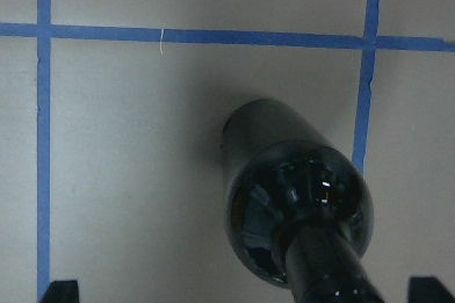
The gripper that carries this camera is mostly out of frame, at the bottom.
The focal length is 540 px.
Checking alignment with the bottle at (300, 208): does the arm go left or right?

right

Forward gap along the tool axis between gripper tips and the bottle at (300, 208)?

7.3 cm

Estimate the vertical offset, in the gripper's own frame, from the end-effector axis to the bottle at (300, 208).

0.2 cm up

